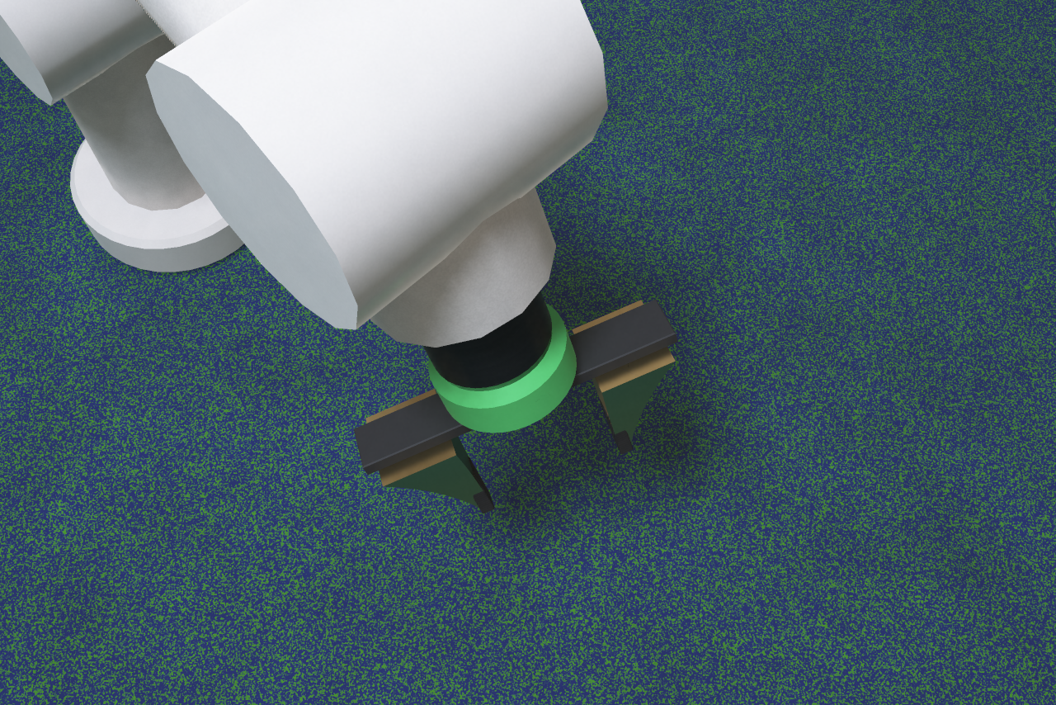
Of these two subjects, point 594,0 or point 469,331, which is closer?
point 469,331

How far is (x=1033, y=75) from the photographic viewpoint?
2.462 feet

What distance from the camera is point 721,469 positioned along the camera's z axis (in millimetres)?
610

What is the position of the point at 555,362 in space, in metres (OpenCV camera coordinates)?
(0.010, 0.004, 0.385)

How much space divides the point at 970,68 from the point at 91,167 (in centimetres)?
60.5

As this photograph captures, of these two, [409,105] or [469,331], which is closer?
[409,105]

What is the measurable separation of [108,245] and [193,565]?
0.209m

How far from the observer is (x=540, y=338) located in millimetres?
377

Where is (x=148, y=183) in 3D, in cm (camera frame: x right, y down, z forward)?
(-22.3, -9.9, 61.3)

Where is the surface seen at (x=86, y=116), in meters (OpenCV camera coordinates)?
(-0.238, -0.127, 0.564)

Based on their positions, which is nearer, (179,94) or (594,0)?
(179,94)

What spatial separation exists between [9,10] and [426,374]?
290 millimetres

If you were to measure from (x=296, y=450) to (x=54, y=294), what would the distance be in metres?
0.189

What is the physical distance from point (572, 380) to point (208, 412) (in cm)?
30.1

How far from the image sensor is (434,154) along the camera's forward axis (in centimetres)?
27.6

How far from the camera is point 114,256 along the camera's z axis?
656mm

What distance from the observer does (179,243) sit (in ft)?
2.067

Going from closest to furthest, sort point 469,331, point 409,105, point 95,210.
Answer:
point 409,105
point 469,331
point 95,210

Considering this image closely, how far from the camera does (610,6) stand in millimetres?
769

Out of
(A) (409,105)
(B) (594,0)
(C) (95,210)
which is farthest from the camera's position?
(B) (594,0)

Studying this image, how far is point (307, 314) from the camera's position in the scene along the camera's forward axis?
648mm

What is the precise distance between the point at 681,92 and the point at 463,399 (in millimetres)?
424

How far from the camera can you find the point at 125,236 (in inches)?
24.74
